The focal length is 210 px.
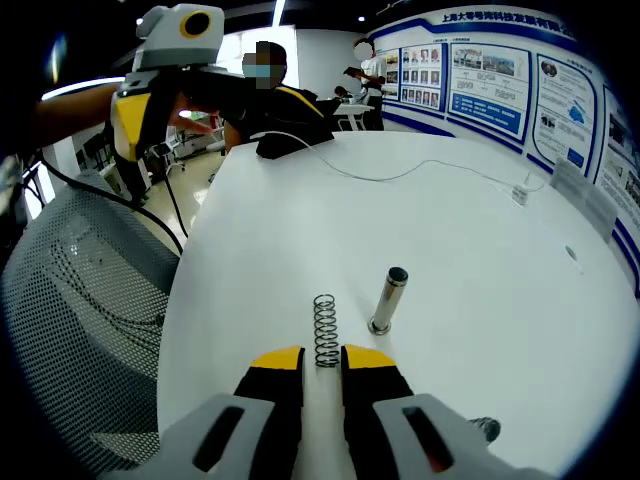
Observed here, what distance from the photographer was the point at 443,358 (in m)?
0.12

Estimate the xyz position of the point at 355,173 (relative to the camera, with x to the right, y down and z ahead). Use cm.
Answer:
(5.5, -12.8, 34.7)

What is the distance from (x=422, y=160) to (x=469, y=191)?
0.500 feet

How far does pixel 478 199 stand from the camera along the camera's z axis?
288 millimetres

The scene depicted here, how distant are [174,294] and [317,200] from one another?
209 mm

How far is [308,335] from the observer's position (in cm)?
13.9

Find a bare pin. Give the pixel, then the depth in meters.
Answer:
[386,297], 0.111 meters

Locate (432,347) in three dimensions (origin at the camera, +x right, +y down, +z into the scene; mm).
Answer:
(78, 72, 125)

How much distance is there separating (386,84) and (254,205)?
426.1 centimetres

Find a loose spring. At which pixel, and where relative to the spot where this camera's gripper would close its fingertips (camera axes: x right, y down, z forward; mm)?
(324, 329), offset (-3, -4, 16)

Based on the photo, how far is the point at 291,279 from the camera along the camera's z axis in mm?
178

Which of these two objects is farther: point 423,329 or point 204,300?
point 204,300

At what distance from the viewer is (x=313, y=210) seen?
10.21 inches

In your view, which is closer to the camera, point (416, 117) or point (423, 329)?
point (423, 329)

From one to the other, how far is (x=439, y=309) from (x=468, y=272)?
0.06m

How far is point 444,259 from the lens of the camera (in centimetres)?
18.8

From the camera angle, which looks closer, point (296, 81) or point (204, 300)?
point (204, 300)

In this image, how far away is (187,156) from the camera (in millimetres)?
3388

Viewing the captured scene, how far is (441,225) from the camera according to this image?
0.23 metres
